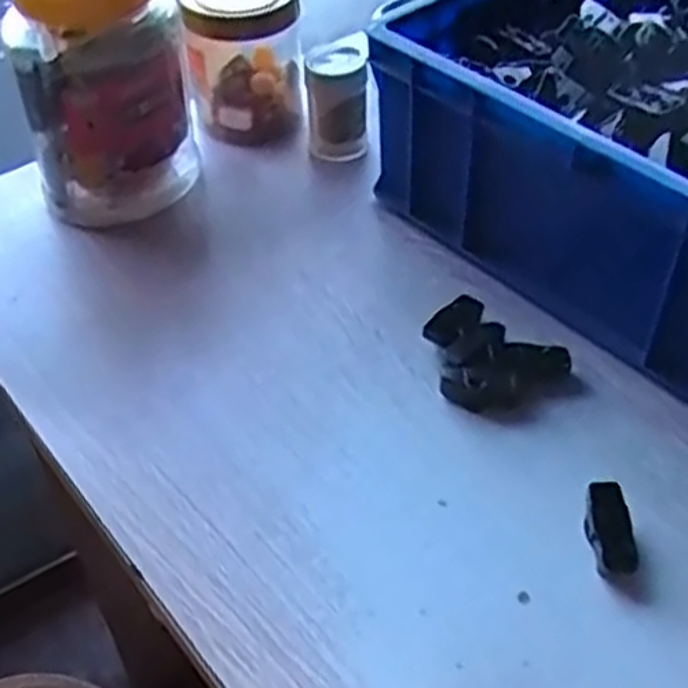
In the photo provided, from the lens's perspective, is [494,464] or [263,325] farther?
[263,325]

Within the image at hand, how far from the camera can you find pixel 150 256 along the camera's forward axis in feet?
2.07

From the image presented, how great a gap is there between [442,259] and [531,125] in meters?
0.13

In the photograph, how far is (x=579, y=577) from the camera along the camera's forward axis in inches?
17.41

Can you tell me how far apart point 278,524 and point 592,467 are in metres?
0.17

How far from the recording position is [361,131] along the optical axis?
0.69 metres

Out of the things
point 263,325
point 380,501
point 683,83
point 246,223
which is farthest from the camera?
point 246,223

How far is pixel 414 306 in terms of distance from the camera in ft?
1.92

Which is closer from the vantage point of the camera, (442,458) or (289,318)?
(442,458)

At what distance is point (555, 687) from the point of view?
40.6cm

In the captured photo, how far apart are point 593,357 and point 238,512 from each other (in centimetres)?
22.8

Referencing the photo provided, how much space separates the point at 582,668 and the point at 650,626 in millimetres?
39

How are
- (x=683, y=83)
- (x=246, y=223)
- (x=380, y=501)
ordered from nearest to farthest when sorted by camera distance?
1. (x=380, y=501)
2. (x=683, y=83)
3. (x=246, y=223)

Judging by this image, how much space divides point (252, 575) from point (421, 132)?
0.31m

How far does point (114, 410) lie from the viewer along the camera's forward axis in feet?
1.71

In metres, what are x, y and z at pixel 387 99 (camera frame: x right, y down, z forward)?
(0.029, -0.161, 0.612)

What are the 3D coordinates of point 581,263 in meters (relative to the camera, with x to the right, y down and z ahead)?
(0.138, -0.047, 0.536)

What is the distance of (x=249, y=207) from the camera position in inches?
26.84

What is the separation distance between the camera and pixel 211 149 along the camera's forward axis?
0.71 m

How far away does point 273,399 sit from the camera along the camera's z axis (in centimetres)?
52.8

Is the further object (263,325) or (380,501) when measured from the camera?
(263,325)

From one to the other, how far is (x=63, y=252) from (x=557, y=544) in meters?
0.39

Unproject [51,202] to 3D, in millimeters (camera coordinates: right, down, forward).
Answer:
(-210, -101, 654)
